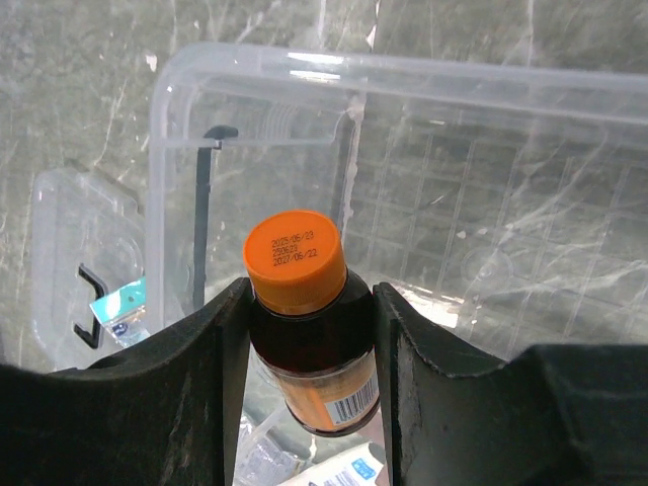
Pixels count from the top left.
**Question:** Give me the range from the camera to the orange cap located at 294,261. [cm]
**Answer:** Maybe 11 cm.

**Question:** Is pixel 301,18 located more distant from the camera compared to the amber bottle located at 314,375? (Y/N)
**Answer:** Y

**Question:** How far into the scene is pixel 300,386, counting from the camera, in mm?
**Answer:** 131 mm from the camera.

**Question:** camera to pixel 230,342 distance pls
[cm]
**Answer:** Around 11 cm.

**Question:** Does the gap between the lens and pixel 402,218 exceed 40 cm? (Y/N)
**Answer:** N

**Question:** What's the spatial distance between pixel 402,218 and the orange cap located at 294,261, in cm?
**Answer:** Roughly 13 cm.

